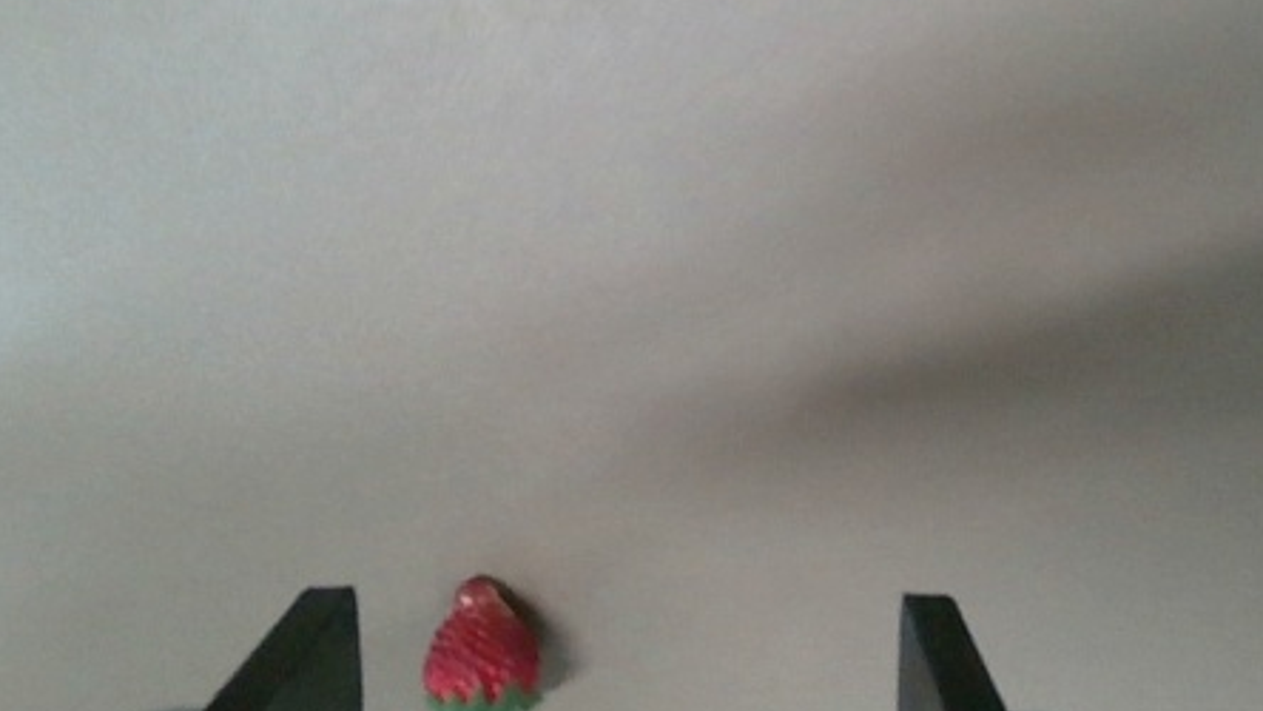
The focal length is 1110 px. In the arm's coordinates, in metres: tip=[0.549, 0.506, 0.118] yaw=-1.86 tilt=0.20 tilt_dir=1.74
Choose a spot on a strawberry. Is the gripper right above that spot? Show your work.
Strawberry: pixel (482, 675)
Spot straight below the gripper: (748, 373)
Gap right in the image ≈ -0.070 m
Gap up in the image ≈ -0.083 m
Image right, in the arm's axes = (cos(yaw), sin(yaw)) = (cos(-1.86), sin(-1.86)) = (-0.285, -0.958)
Image up, in the arm's axes = (-sin(yaw), cos(yaw)) = (0.958, -0.285)
Move = gap right · image right + gap up · image up = -0.070 · (-0.285, -0.958) + (-0.083) · (0.958, -0.285) = (-0.060, 0.091) m
Goal = tip + move = (0.549, 0.506) + (-0.060, 0.091) = (0.489, 0.597) m
Length of the move = √((-0.060)² + 0.091²) = 0.109 m
Lined up (within 0.02 m)? 0.109 ≥ 0.02, so no
